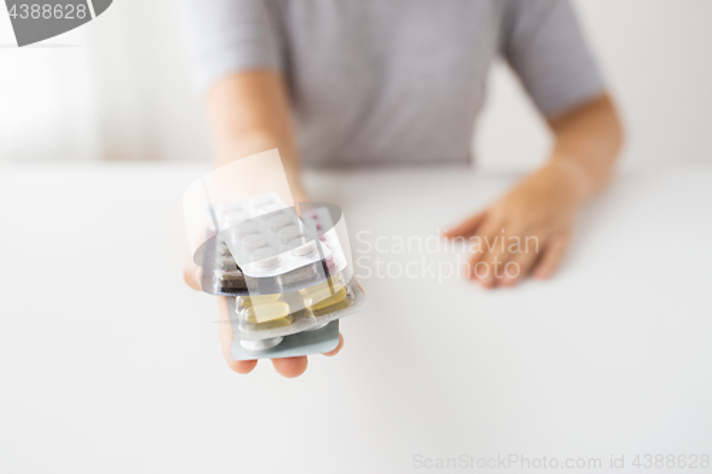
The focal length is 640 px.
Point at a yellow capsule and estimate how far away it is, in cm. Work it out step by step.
Location: (267, 312)
Edge pixels: (247, 315), (288, 308)
Size in the image = √((288 − 247)² + (315 − 308)²) = 42 px
Actual size ≈ 2.1 cm
Depth = focal length × actual size ÷ size in the image = 640 × 2.1 ÷ 42 = 32.0 cm
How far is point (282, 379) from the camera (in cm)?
37.7
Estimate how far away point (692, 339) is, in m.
0.418
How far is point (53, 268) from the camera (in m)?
0.473
